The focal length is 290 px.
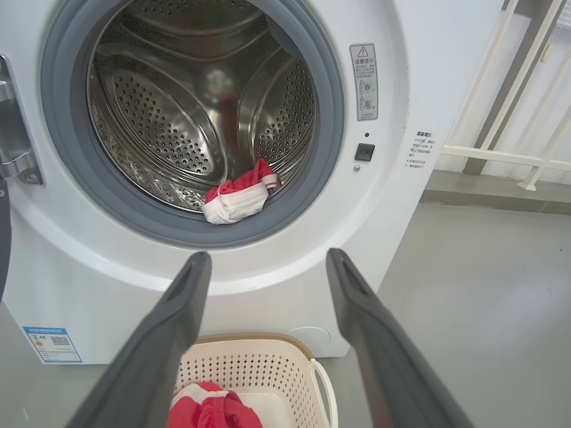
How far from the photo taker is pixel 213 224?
17.01 inches

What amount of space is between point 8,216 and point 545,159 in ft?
6.40

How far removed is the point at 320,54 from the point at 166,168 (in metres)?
0.51

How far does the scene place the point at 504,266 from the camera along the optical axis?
98.0cm

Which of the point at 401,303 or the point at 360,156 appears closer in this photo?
the point at 360,156

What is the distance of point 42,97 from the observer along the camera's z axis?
0.890 ft

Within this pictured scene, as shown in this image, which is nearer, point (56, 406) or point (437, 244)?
point (56, 406)

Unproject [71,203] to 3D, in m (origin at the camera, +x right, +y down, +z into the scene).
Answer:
(-0.265, -0.013, 0.343)

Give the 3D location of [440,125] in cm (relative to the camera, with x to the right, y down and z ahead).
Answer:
(18.3, -10.5, 34.1)

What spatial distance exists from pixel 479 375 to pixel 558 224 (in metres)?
1.05

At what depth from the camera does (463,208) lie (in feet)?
4.26

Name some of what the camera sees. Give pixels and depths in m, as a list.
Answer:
- drum (183, 119): 0.651 m

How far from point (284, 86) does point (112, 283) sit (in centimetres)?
49.8

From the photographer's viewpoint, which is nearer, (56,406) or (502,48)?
(56,406)

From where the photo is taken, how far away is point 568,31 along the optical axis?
3.524 ft

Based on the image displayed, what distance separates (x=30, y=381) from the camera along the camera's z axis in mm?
489

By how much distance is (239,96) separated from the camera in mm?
638

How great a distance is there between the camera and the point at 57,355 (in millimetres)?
481
